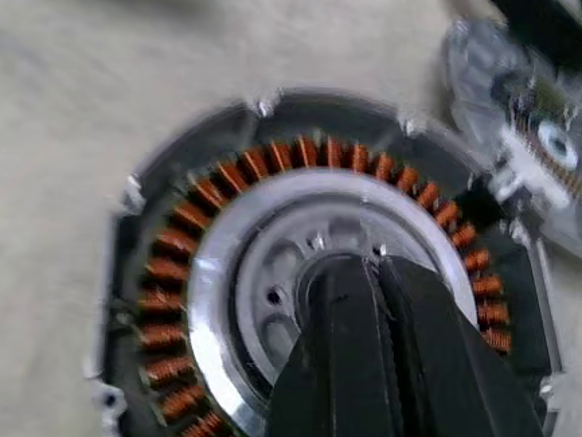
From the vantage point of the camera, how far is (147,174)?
109 mm

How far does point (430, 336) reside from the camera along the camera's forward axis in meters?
0.066

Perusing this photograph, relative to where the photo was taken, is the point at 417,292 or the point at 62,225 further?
the point at 62,225

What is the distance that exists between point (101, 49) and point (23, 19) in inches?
0.81

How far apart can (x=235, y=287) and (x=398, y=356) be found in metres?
0.045

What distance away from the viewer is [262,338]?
0.336ft

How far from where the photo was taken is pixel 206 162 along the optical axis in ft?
0.381

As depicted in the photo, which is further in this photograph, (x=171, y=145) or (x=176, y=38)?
(x=176, y=38)

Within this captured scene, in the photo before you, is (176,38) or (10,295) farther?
(176,38)

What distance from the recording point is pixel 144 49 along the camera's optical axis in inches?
5.74

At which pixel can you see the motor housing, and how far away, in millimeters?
(170,297), 102 millimeters

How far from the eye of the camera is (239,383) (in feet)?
0.320

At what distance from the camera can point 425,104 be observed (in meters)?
0.166

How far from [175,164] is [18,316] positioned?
0.045 meters

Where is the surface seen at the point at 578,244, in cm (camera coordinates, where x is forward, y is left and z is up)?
(13.8, -7.7, -0.7)

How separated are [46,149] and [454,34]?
0.119 metres

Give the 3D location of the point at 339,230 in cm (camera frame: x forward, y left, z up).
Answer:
(11.5, -1.1, -0.3)

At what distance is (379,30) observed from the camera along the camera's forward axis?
17.4 centimetres
